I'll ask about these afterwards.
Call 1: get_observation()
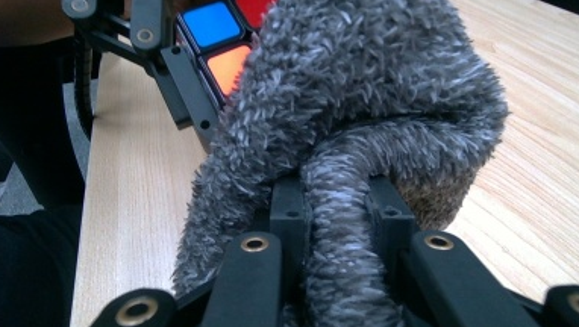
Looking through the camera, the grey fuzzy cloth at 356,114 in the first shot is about 84 mm away.
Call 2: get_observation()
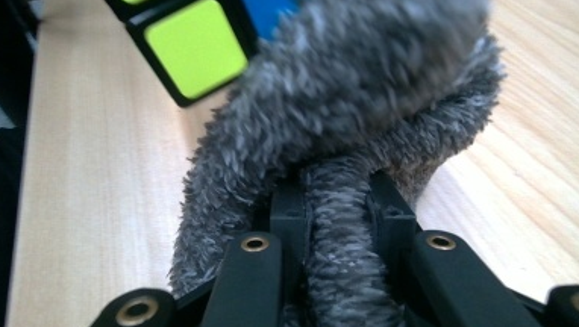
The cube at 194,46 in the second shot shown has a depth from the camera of 119 mm.
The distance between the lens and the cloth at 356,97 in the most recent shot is 77 mm.
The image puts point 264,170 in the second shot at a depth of 83 mm.
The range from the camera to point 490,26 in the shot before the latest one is 411 mm.
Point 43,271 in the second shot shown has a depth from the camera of 144 mm.
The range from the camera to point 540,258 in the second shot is 139 mm.
